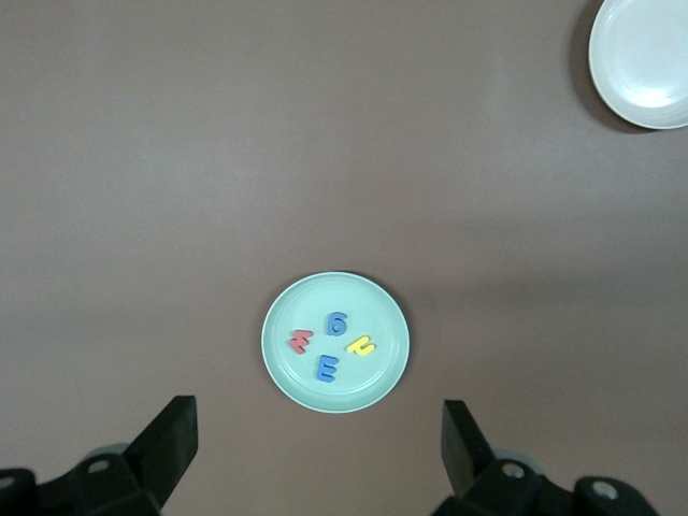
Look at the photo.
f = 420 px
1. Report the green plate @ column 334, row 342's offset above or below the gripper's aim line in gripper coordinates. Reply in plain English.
You'd move 86 mm down.
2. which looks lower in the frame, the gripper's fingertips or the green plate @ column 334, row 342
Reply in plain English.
In the frame, the gripper's fingertips appear lower than the green plate @ column 334, row 342.
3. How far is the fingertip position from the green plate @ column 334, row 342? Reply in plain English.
roughly 421 mm
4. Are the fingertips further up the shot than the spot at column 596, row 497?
Yes.
